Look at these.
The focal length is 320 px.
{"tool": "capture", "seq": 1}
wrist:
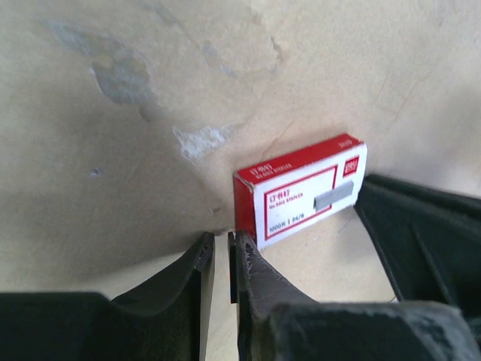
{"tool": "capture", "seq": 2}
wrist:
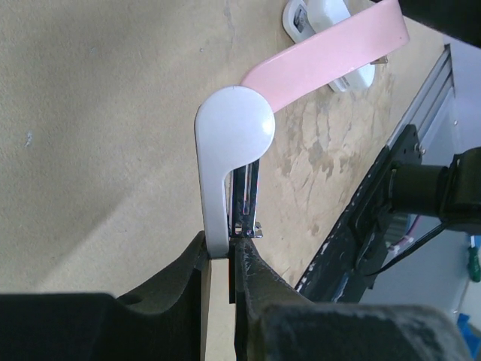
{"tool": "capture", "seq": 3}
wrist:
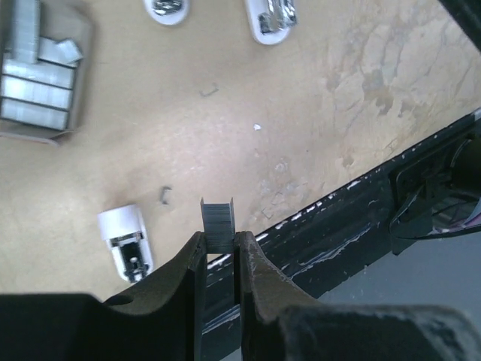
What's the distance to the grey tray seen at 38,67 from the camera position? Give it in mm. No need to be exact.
190 mm
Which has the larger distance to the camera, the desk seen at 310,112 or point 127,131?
the desk seen at 310,112
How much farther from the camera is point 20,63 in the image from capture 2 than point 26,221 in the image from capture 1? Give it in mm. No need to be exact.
43 mm
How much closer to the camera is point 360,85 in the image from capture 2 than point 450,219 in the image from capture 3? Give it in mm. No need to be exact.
107 mm
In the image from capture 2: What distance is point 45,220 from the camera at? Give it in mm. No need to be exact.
160 mm
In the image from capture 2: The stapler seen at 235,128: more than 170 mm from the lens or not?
no
